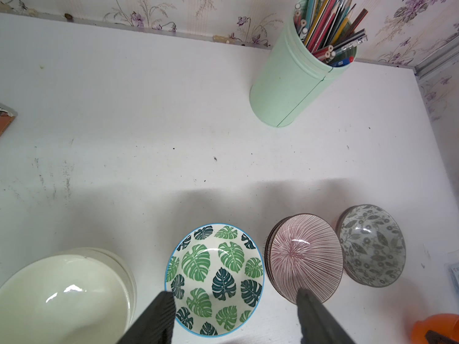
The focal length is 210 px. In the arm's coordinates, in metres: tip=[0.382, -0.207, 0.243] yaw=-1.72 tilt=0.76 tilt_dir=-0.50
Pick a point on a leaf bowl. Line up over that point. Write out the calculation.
Leaf bowl: pixel (214, 273)
Going straight down, the gripper lands at: (190, 257)
Offset right in the image: about 0.037 m
Offset up in the image: about -0.023 m
Image right, in the arm's axes = (cos(yaw), sin(yaw)) = (cos(-1.72), sin(-1.72)) = (-0.149, -0.989)
Image up, in the arm's axes = (-sin(yaw), cos(yaw)) = (0.989, -0.149)
Move = offset right * image right + offset up * image up = 0.037 * (-0.149, -0.989) + (-0.023) * (0.989, -0.149) = (-0.028, -0.033) m
Goal = tip + move = (0.382, -0.207) + (-0.028, -0.033) = (0.354, -0.240) m
Distance to move = sqrt((-0.028)^2 + (-0.033)^2) = 0.043 m
Lined up before the move (within 0.02 m)? 0.043 >= 0.02, so no
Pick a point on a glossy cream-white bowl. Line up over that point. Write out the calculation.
Glossy cream-white bowl: pixel (60, 311)
Going straight down, the gripper lands at: (190, 257)
Offset right in the image: about -0.134 m
Offset up in the image: about -0.048 m
Image right, in the arm's axes = (cos(yaw), sin(yaw)) = (cos(-1.72), sin(-1.72)) = (-0.149, -0.989)
Image up, in the arm's axes = (-sin(yaw), cos(yaw)) = (0.989, -0.149)
Move = offset right * image right + offset up * image up = -0.134 * (-0.149, -0.989) + (-0.048) * (0.989, -0.149) = (-0.028, 0.140) m
Goal = tip + move = (0.382, -0.207) + (-0.028, 0.140) = (0.354, -0.067) m
Distance to move = sqrt((-0.028)^2 + 0.140^2) = 0.143 m
Lined up before the move (within 0.02 m)? 0.143 >= 0.02, so no
